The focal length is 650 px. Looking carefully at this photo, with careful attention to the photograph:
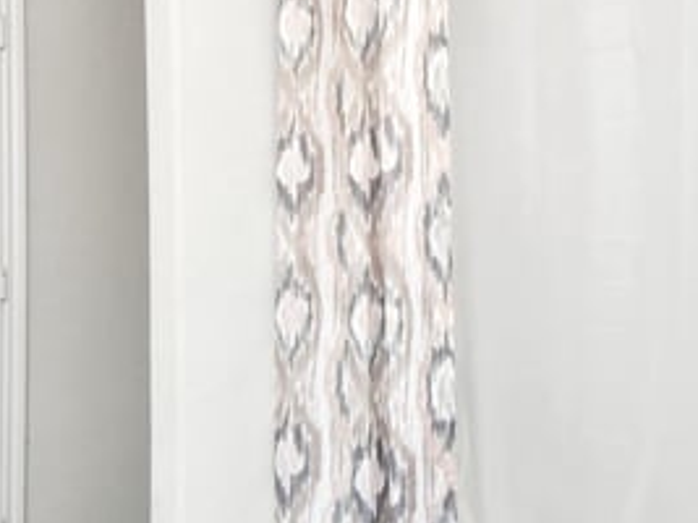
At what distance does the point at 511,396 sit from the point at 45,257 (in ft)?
5.03

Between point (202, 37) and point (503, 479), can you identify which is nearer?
point (202, 37)

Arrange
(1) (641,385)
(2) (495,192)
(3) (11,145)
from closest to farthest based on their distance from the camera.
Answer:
(1) (641,385), (2) (495,192), (3) (11,145)

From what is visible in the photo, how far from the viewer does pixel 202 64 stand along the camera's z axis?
1211mm

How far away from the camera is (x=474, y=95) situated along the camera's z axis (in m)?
1.44

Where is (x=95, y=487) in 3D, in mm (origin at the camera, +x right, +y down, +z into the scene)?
(-803, 740, 2288)

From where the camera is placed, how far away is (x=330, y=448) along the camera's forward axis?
1.30 m

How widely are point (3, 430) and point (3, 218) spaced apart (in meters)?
0.63

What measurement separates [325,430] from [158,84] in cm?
71

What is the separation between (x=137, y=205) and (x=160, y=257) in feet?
4.03

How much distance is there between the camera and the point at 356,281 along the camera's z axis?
4.09 ft

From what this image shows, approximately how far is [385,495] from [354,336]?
1.03 ft

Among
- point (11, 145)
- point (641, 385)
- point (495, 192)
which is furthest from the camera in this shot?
point (11, 145)

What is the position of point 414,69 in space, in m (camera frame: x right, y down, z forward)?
(0.13, -0.34, 1.13)

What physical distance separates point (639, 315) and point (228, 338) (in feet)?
2.60

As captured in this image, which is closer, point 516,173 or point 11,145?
point 516,173

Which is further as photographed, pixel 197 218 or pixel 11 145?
pixel 11 145

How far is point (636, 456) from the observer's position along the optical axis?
1.21m

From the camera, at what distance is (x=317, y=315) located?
4.26ft

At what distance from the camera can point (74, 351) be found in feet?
7.37

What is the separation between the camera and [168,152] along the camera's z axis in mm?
1205

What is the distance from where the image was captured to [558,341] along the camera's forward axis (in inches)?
52.1

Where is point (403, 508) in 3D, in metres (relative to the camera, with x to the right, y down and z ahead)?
(0.11, 0.45, 1.20)
